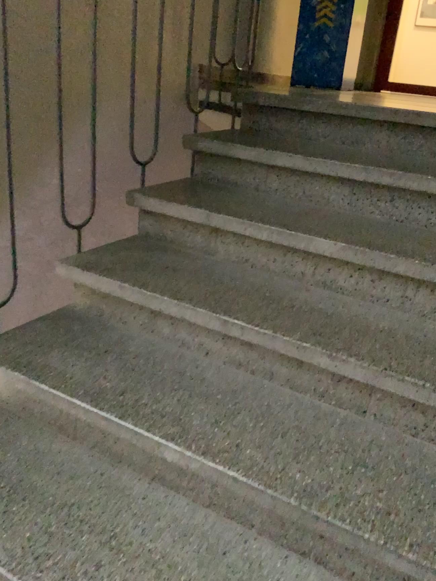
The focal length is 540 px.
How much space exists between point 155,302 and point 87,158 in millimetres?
951

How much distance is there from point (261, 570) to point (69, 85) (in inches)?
66.3

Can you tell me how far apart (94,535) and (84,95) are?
157cm

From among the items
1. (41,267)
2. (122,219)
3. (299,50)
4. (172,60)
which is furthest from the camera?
(299,50)

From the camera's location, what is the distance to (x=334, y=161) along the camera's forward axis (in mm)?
1744

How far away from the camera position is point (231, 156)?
188 cm

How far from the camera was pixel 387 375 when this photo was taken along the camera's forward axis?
117cm

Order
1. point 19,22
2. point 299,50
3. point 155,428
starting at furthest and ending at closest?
point 299,50, point 19,22, point 155,428

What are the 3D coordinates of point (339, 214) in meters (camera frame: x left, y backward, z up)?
(-0.38, -1.68, 0.24)

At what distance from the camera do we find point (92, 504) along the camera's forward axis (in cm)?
117

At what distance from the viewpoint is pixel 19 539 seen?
42.2 inches

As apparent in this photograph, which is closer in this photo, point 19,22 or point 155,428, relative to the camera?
point 155,428

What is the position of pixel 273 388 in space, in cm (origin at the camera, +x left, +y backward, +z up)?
(-14, -134, -24)

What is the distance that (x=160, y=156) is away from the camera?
2.70 meters

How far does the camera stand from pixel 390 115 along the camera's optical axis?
6.10ft

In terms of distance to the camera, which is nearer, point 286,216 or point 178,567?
point 178,567

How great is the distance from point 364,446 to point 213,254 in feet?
2.52

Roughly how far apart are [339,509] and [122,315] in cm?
83

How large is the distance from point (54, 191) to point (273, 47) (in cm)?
241

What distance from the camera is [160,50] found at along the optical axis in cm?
187

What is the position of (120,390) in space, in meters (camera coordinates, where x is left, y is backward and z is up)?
(0.23, -1.29, -0.24)

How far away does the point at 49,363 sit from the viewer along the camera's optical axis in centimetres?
137

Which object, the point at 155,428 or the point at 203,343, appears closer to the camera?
the point at 155,428
